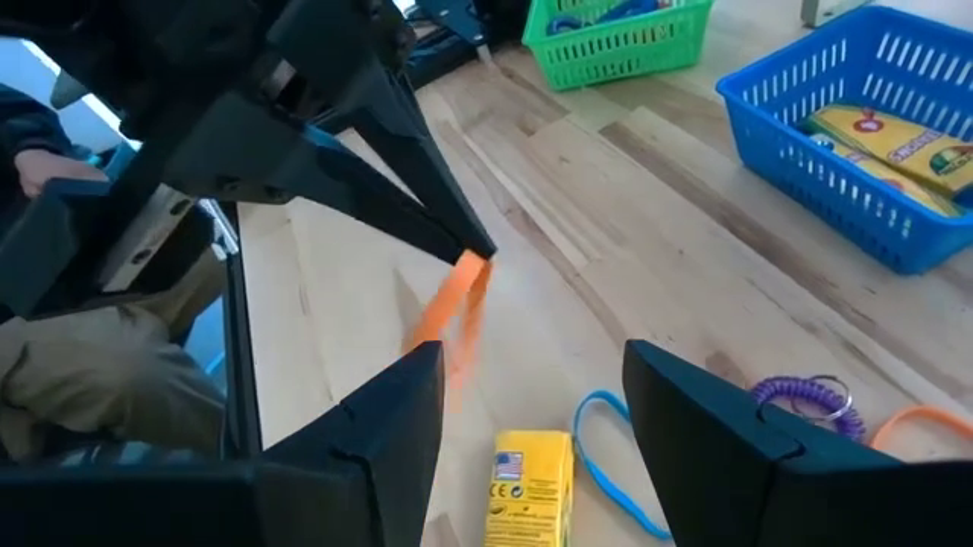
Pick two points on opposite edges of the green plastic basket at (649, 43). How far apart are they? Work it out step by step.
Actual size ≈ 14.3 cm
Edges: (525, 44), (701, 44)
Size in pixels = 701 − 525 = 176 px
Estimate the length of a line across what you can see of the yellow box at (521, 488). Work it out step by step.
Actual size ≈ 3.8 cm
Edges: (489, 486), (571, 492)
Size in pixels = √((571 − 489)² + (492 − 486)²) = 82 px
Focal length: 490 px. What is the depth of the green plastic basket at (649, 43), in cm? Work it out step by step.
Depth = focal length × actual size ÷ size in pixels = 490 × 14.3 ÷ 176 = 39.8 cm
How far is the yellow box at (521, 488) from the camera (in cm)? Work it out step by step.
Depth = focal length × actual size ÷ size in pixels = 490 × 3.8 ÷ 82 = 22.7 cm
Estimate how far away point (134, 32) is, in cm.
11.6
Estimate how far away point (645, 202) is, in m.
0.334
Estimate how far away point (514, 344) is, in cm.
29.7
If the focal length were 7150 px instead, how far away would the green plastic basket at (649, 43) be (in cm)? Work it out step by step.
Depth = focal length × actual size ÷ size in pixels = 7150 × 14.3 ÷ 176 = 580.9 cm
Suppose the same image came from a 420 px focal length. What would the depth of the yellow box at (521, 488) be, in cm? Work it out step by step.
Depth = focal length × actual size ÷ size in pixels = 420 × 3.8 ÷ 82 = 19.5 cm
